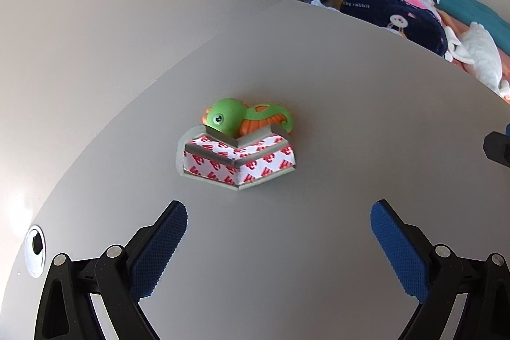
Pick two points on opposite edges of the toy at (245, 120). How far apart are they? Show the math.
True size ≈ 7.6 cm
Endpoints: (205, 114), (292, 127)
Size in the image = √((292 − 205)² + (127 − 114)²) = 88 px
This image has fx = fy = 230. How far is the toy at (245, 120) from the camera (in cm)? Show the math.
Depth = focal length × true size / size in the image = 230 × 7.6 / 88 = 19.9 cm
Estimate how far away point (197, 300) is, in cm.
12.7
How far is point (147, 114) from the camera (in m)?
0.222
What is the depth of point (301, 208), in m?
0.168
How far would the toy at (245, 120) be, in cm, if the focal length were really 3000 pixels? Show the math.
Depth = focal length × true size / size in the image = 3000 × 7.6 / 88 = 259.1 cm
